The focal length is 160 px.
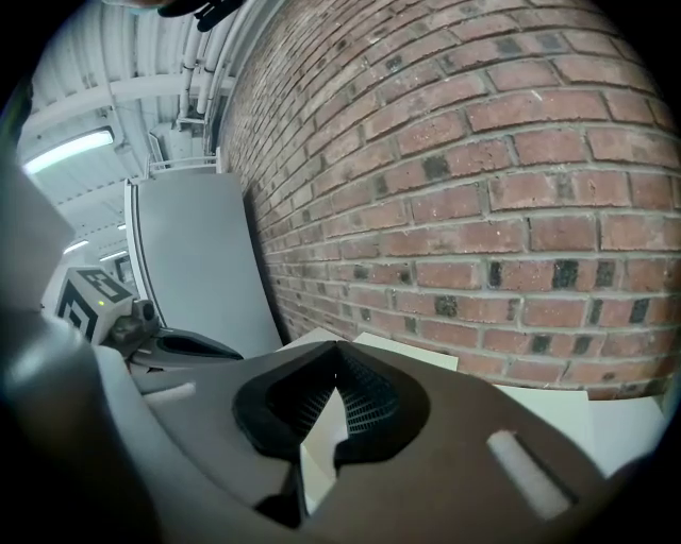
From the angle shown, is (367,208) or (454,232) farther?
(367,208)

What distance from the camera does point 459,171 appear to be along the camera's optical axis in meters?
0.187

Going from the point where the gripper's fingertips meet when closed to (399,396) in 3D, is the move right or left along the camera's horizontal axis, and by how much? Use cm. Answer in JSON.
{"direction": "right", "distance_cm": 2.9}

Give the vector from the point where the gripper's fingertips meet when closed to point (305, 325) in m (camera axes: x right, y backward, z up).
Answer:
(-0.145, -0.595, -0.219)

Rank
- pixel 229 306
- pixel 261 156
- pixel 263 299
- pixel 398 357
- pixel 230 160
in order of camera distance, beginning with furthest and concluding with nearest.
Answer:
pixel 230 160, pixel 263 299, pixel 229 306, pixel 261 156, pixel 398 357

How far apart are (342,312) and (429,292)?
0.910 feet

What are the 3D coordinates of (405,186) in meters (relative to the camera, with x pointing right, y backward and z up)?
(0.117, -0.253, 0.140)

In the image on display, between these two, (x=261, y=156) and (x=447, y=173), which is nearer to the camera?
(x=447, y=173)

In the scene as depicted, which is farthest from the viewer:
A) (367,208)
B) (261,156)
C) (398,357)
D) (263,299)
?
(263,299)

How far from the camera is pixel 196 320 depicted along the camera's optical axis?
1.819 feet

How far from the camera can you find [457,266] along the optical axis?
229 mm

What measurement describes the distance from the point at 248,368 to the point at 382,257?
30.8cm

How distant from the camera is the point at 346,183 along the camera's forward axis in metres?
0.341

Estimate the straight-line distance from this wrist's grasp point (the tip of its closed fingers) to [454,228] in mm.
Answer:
246

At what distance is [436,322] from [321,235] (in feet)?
1.170

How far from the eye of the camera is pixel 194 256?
0.558 metres

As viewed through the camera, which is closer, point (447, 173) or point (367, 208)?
point (447, 173)

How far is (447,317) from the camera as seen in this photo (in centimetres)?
25.9

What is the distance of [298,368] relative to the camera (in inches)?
2.69

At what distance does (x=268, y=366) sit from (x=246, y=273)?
0.793 m

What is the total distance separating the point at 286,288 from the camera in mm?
741

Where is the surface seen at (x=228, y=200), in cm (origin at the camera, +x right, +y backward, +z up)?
(-53.9, -65.8, 32.1)

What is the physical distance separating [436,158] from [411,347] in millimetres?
378

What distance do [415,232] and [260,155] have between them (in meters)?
0.765

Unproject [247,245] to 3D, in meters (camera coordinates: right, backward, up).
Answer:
(-0.459, -0.737, 0.102)

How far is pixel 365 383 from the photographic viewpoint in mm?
70

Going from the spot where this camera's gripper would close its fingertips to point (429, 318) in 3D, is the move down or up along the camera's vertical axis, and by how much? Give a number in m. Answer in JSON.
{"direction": "down", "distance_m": 0.050}
